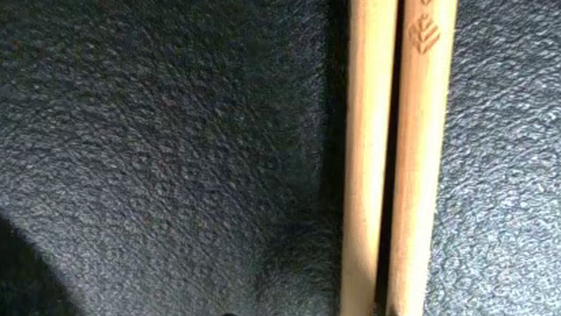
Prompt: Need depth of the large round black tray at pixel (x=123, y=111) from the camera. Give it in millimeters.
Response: Somewhere near 83 millimeters.

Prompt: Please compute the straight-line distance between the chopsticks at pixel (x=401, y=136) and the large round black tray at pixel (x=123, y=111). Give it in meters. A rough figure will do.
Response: It comes to 0.05 meters.

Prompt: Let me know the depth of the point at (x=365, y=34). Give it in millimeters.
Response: Its depth is about 70 millimeters.

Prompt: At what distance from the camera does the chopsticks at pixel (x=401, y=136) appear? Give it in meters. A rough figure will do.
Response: Roughly 0.08 meters from the viewpoint.

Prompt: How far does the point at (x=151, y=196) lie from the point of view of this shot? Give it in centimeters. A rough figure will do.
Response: Its depth is about 9 centimeters.

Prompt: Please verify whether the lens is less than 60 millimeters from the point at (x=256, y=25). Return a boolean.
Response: false

